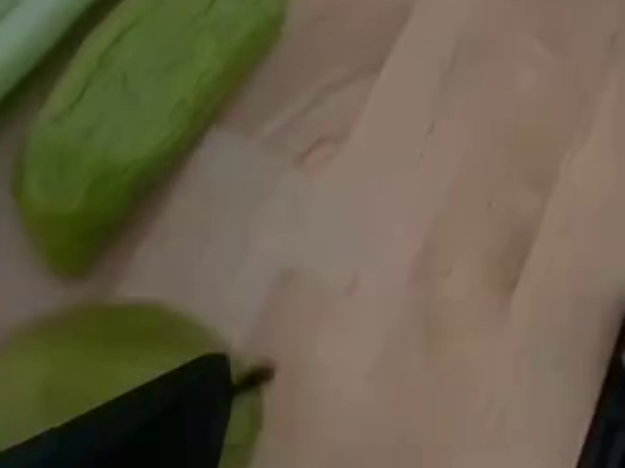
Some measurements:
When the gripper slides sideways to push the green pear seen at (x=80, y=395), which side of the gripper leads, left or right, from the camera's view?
left

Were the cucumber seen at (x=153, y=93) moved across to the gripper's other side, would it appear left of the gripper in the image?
no

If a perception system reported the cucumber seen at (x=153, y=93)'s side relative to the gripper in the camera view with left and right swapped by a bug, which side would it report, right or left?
right

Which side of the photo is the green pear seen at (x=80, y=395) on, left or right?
left

